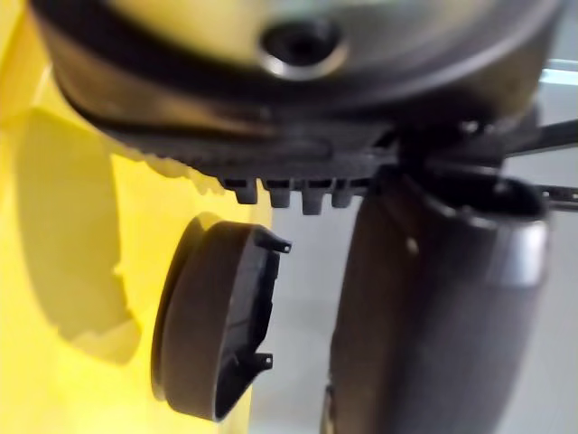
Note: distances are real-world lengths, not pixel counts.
Question: how far between the spot at pixel (52, 296) and the spot at pixel (113, 231)
Answer: 3.4 cm

Question: From the camera, how far is the spot at pixel (31, 412)?
Answer: 9.3 cm

Question: Please tell me the depth of the spot at pixel (180, 241) as seen from the camera.
Answer: 18.0 cm

Question: Checking: how far is the spot at pixel (364, 166) from my camera right now?
Answer: 6.9 cm

